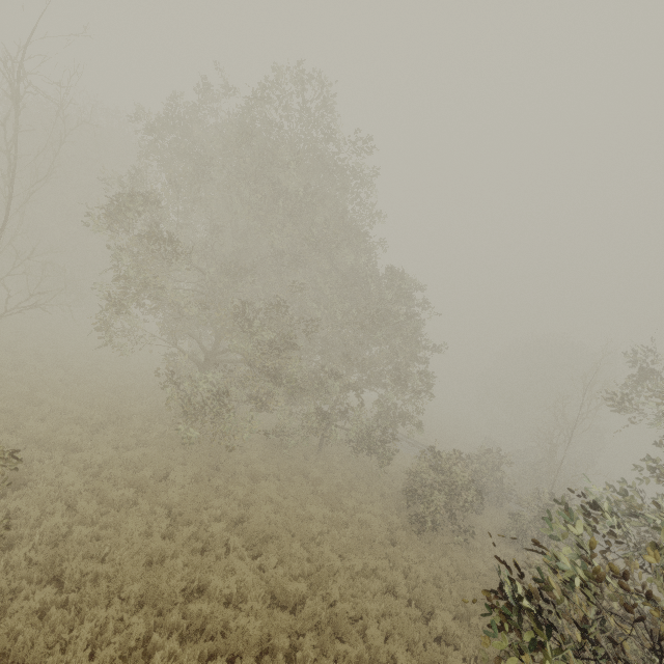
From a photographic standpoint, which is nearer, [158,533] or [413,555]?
[158,533]

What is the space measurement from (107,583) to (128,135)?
33.0m

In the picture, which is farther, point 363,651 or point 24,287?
point 24,287

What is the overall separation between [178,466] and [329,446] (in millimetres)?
9975

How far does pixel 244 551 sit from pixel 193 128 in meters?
15.9

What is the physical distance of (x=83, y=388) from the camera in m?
16.1

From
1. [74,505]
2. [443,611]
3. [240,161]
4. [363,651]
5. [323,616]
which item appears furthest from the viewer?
[240,161]

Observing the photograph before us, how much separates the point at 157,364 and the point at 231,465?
13.7m

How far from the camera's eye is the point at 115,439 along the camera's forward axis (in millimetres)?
12883

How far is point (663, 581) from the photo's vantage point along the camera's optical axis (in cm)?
424

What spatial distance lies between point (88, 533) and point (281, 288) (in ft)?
46.6

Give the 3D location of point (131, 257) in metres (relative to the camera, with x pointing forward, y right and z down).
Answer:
(11.94, -7.22, -2.67)

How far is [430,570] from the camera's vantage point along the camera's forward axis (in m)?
11.9

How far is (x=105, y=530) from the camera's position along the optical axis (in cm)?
849

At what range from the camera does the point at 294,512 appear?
11.7 m

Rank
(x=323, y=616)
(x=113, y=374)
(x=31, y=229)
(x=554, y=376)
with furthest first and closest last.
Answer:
(x=554, y=376)
(x=31, y=229)
(x=113, y=374)
(x=323, y=616)

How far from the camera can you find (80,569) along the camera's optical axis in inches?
284

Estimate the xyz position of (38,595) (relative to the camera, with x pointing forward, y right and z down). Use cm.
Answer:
(649, -573, 514)

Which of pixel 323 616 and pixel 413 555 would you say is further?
pixel 413 555

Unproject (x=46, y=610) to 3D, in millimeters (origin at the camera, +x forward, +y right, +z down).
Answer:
(6488, -5586, 5444)

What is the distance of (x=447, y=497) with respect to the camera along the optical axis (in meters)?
15.1

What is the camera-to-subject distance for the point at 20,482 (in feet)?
30.1
